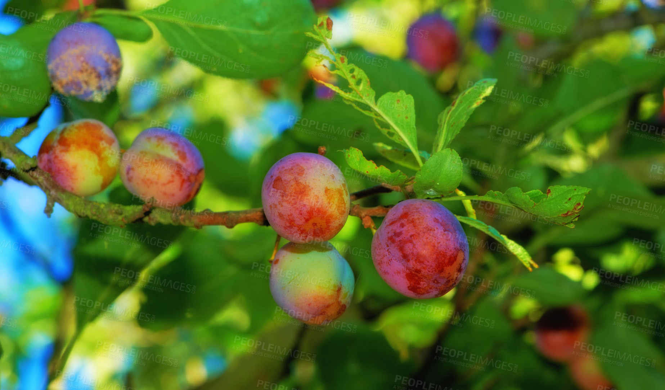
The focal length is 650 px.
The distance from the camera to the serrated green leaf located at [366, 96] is 0.26 meters.
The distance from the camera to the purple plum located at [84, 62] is 0.28 meters.
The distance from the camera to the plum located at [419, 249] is 0.24 meters.
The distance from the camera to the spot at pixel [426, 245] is 0.24 meters.
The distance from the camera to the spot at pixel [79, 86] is 0.29 meters.
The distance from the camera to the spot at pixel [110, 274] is 0.37 meters.
